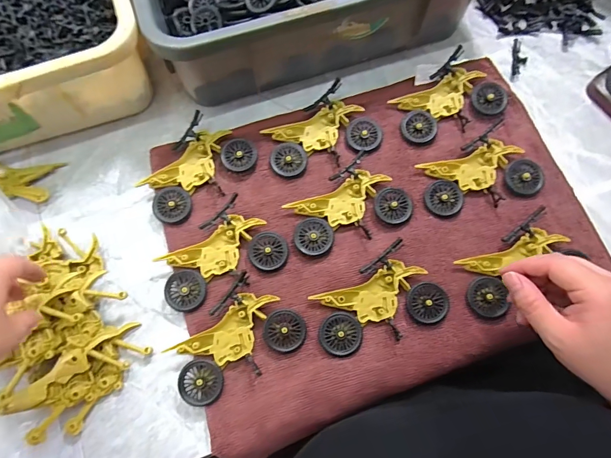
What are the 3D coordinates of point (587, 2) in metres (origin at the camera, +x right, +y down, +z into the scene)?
(0.324, -0.258, 0.460)

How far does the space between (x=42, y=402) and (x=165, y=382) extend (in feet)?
0.311

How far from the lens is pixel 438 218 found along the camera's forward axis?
14.87 inches

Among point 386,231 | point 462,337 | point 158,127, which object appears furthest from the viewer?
point 158,127

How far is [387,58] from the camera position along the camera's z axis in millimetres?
460

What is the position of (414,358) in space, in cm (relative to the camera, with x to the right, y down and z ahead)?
(9.7, 11.6, 33.1)

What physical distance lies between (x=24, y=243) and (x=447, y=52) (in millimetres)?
490

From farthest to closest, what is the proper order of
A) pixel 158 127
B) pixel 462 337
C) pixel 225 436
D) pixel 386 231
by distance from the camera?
pixel 158 127 > pixel 386 231 > pixel 462 337 > pixel 225 436

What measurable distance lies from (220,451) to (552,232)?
0.370 meters

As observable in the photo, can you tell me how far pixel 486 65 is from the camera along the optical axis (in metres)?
0.450

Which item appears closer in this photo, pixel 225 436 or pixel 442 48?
pixel 225 436

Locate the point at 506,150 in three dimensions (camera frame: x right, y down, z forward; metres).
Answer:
(0.204, -0.078, 0.394)

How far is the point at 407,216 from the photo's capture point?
1.225 ft

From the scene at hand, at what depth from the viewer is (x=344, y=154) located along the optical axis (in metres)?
0.405

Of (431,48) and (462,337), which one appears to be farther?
(431,48)

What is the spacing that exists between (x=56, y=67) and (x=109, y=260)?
0.174 meters

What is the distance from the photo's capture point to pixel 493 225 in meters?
0.377

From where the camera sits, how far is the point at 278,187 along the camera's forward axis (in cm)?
39.0

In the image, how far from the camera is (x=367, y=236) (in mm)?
373

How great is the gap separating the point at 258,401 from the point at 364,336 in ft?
0.355

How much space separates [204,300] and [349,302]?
13.3cm

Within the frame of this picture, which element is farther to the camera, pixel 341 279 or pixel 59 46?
pixel 59 46

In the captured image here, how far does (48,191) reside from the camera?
0.390 meters
